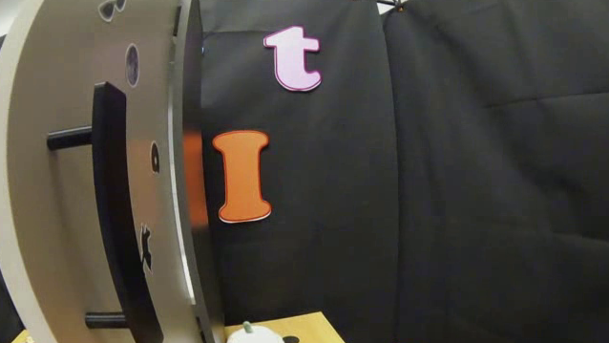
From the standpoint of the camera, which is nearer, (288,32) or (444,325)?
(444,325)

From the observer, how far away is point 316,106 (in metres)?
1.073

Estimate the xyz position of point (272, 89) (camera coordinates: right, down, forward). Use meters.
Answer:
(-0.111, -0.329, 1.031)

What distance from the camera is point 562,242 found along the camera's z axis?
1.642 feet

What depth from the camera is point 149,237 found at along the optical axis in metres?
0.273

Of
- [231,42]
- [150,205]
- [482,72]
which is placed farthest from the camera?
[231,42]

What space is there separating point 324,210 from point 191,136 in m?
0.617

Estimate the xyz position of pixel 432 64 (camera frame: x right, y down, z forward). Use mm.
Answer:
(466, -467, 1001)

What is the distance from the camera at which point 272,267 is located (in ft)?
3.238

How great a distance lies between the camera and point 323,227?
3.418ft

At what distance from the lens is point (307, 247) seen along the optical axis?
1023 millimetres

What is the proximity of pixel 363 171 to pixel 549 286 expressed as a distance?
75.7 centimetres

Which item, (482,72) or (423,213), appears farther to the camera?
(423,213)

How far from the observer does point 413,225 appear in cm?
105.0

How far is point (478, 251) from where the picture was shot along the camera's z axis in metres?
0.752

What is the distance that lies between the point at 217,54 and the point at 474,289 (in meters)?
1.198

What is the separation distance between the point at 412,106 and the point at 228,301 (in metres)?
1.067

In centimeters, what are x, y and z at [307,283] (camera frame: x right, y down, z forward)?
(1.1, 44.7, 101.3)

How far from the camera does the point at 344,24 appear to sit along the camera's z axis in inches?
45.28

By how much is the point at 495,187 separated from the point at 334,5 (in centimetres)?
105.1

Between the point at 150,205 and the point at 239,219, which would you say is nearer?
the point at 150,205

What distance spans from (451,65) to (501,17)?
11.38 inches

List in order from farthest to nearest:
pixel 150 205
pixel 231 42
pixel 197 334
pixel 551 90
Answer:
pixel 231 42 → pixel 551 90 → pixel 197 334 → pixel 150 205
